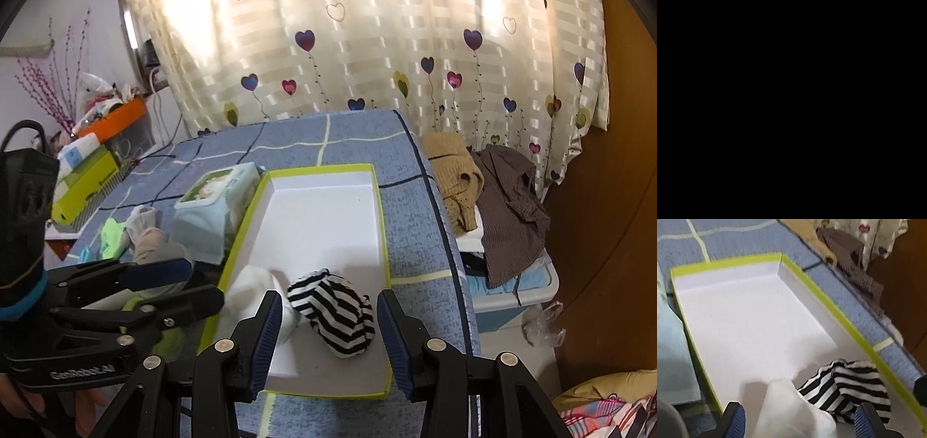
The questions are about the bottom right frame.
Input: Which lies at a shorter distance from the camera: the spot at pixel (686, 242) or the spot at pixel (871, 264)?
Output: spot at pixel (686, 242)
Input: Which lies at a shorter distance from the camera: the spot at pixel (790, 383) or the spot at pixel (739, 363)?
Output: spot at pixel (790, 383)
Input: Which lies at a shorter distance from the camera: the spot at pixel (734, 315) or the spot at pixel (919, 310)?
Output: spot at pixel (734, 315)
Input: how far away is the spot at pixel (827, 236) from the camera in this shot
In metres, please.
Output: 0.868
Input: What is the direct line distance between the spot at pixel (734, 315) and the spot at pixel (686, 242), in metres?
Output: 0.190
